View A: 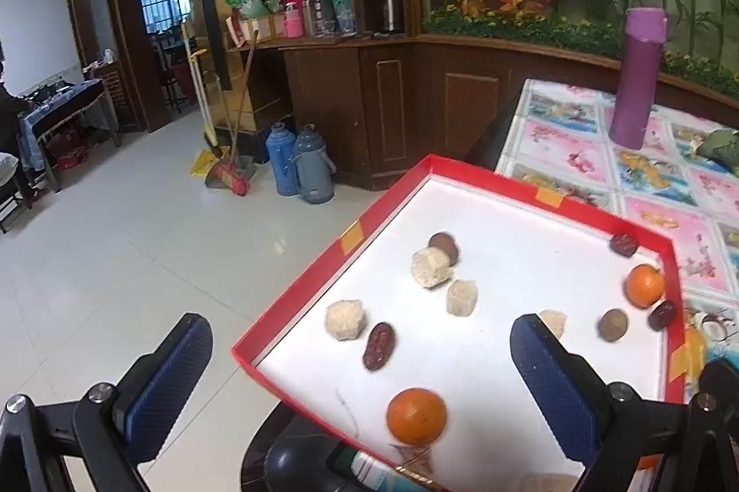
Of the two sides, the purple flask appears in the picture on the right.
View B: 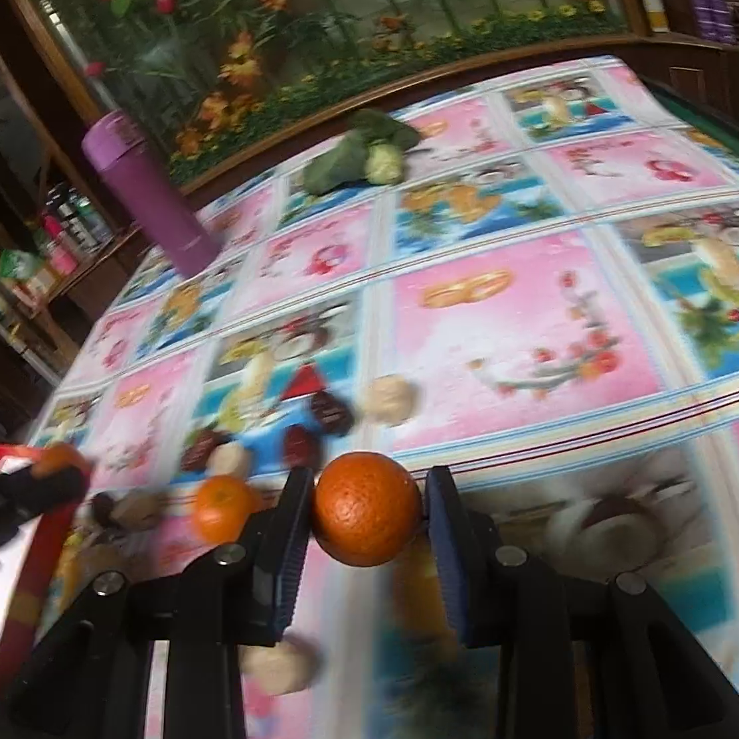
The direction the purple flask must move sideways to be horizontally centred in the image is right.
